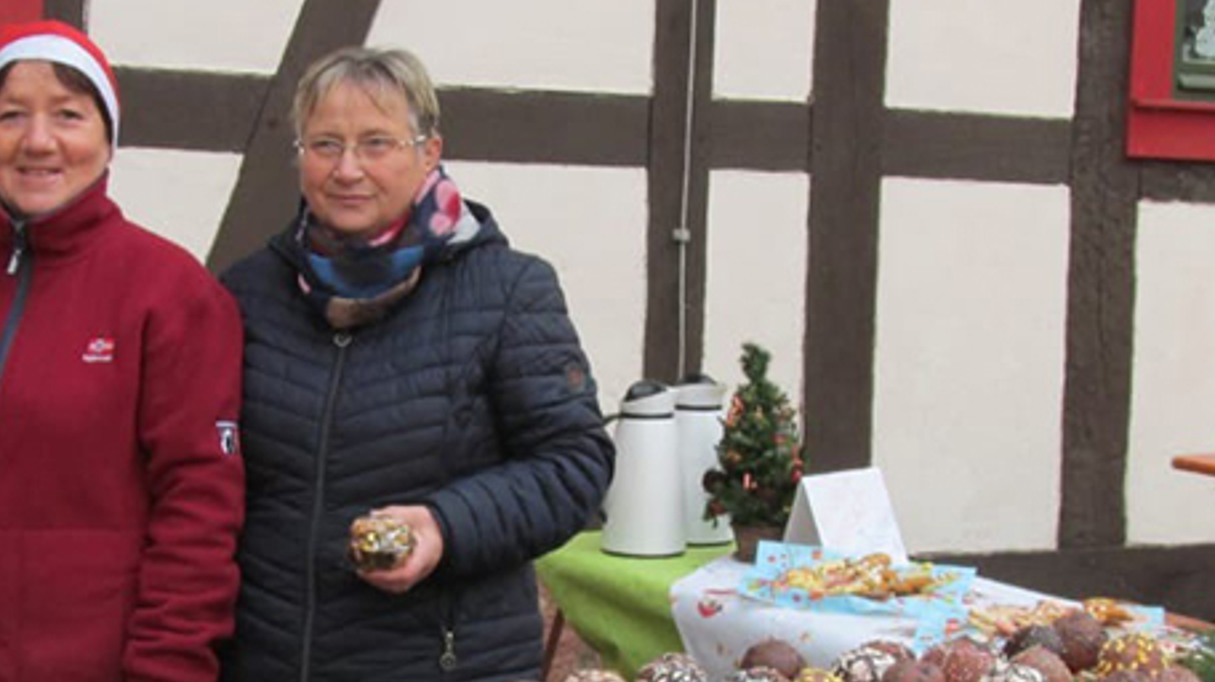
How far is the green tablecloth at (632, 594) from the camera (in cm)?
469.1
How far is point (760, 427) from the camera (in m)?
4.699
